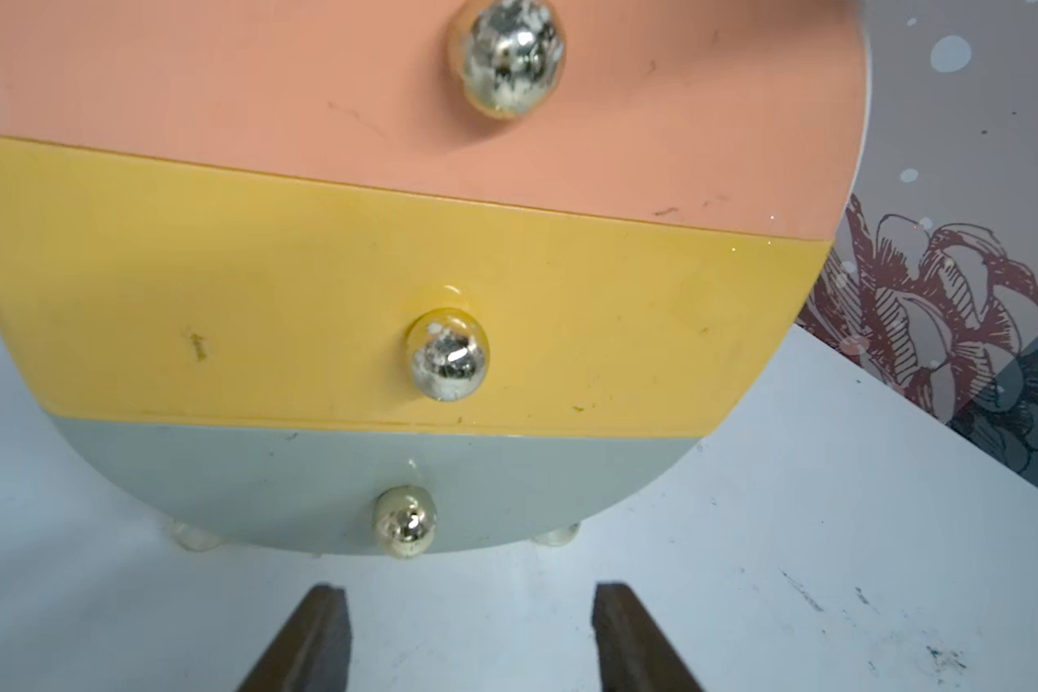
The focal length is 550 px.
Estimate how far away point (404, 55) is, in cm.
10.5
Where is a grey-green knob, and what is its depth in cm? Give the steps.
Location: (407, 520)
Edge pixels: (373, 522), (437, 522)
Size in pixels = 437 − 373 = 64 px
Actual size ≈ 2.0 cm
Distance from the camera = focal length × actual size ÷ size in pixels = 550 × 2.0 ÷ 64 = 17.2 cm
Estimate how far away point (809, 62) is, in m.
0.12
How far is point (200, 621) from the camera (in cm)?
21.0
